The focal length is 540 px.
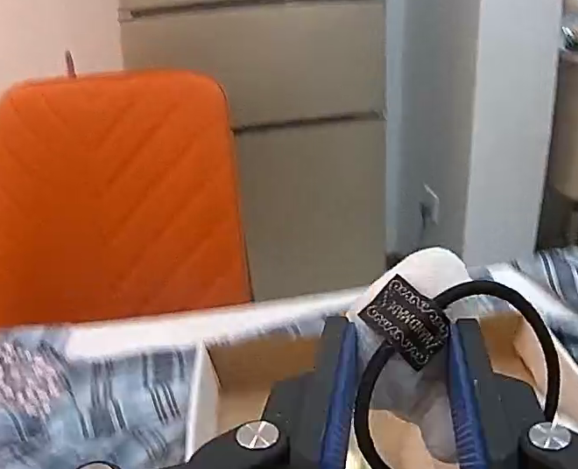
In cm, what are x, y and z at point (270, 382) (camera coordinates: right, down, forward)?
(-1.6, 10.5, 37.2)

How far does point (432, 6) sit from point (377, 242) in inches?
25.70

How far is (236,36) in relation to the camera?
3.116 feet

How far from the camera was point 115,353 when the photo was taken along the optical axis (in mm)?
417

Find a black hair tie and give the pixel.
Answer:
(541,336)

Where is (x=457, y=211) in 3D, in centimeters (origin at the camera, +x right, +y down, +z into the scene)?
(43.8, -5.9, 135.5)

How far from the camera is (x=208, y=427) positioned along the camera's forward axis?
0.32m

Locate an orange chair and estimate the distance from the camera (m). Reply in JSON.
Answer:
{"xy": [118, 190], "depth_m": 0.621}

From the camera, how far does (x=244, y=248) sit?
61.2 cm

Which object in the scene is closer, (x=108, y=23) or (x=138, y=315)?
(x=138, y=315)

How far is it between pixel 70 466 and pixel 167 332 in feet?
0.54

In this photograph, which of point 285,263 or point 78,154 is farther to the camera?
point 285,263

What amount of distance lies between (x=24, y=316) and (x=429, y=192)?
3.789ft

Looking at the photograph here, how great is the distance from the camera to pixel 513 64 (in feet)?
3.75

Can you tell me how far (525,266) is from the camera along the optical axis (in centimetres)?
49.5

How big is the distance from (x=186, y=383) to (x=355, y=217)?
0.82 m

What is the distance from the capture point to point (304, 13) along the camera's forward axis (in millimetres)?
950

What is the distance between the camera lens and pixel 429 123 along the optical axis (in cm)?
143.8

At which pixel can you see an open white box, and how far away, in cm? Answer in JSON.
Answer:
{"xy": [209, 400], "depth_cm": 34.0}

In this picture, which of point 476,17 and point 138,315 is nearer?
point 138,315
